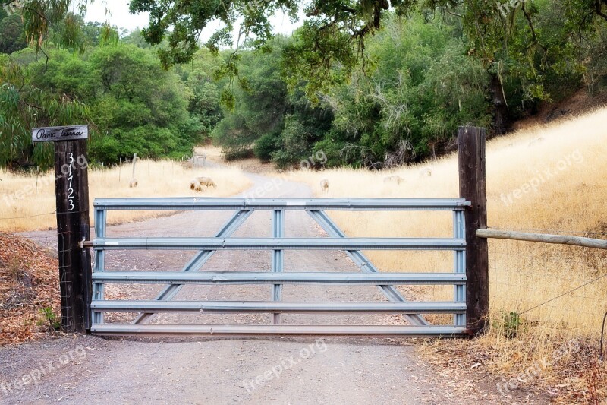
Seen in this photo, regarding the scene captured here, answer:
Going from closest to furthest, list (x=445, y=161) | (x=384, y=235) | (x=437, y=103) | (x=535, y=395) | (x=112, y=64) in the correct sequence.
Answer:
(x=535, y=395)
(x=384, y=235)
(x=445, y=161)
(x=437, y=103)
(x=112, y=64)

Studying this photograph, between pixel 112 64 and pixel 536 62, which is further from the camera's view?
pixel 112 64

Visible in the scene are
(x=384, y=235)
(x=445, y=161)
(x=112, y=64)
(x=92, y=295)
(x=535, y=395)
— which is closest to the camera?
(x=535, y=395)

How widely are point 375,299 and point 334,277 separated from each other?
2.24 metres

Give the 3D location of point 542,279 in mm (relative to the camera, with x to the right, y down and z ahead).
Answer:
(3509, 1123, 8172)

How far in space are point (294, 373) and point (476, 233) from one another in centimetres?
240

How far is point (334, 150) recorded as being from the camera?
2072 inches

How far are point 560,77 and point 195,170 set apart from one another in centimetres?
2742

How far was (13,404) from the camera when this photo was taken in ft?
14.4

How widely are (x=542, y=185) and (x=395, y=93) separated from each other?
3338cm

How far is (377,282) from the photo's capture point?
5.88 metres

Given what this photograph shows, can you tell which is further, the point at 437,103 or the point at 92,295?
the point at 437,103

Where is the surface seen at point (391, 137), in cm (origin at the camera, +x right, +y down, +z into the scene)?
(731, -534, 4612)

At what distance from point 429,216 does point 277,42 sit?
3678 cm

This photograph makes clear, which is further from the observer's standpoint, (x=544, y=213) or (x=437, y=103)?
(x=437, y=103)

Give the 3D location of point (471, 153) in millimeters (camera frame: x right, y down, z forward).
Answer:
(1785, -524, 5922)

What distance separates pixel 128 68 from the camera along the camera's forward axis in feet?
171

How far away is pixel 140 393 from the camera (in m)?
4.58

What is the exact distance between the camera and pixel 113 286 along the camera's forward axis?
29.2 feet

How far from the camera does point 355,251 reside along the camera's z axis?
5.93 meters

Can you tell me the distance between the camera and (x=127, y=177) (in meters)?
31.9

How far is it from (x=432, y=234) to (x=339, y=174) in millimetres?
23062

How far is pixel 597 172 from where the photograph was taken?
14.8 meters
